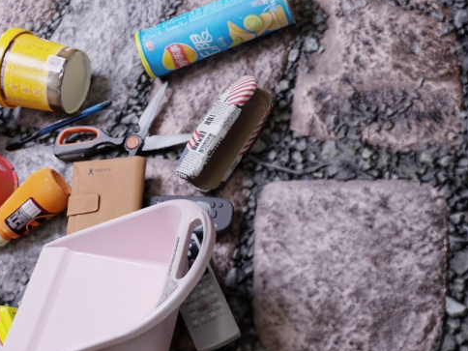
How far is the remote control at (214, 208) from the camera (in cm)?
115.4
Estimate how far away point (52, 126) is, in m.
1.286
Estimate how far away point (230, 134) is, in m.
1.115
